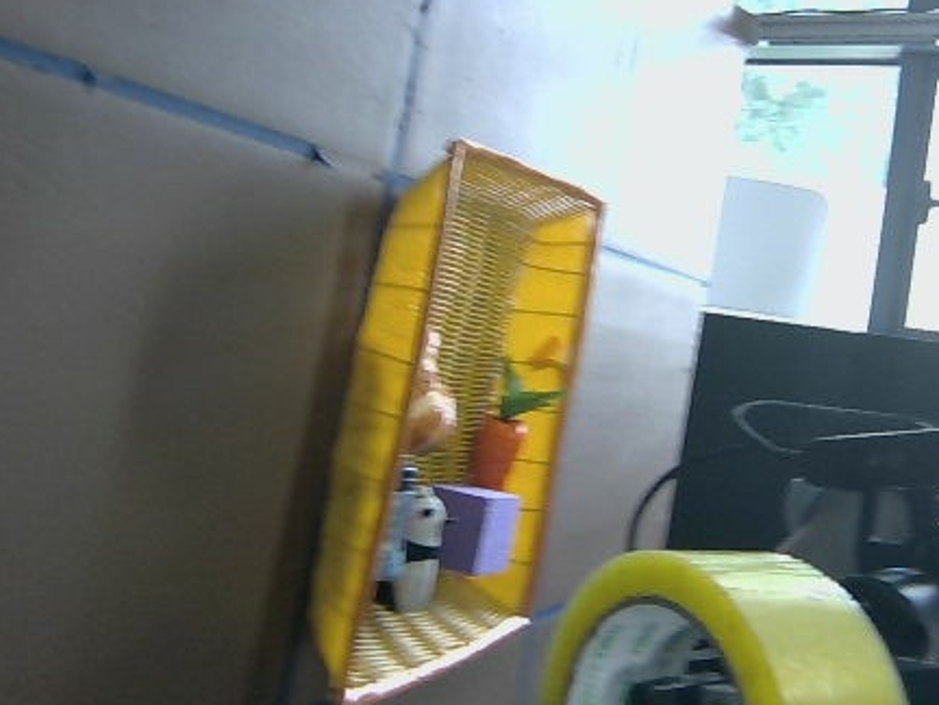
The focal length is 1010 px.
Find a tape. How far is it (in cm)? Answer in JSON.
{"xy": [807, 662], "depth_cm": 26.5}
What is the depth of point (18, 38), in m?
0.483
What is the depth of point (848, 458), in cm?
46.6
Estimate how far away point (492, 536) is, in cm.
80.7
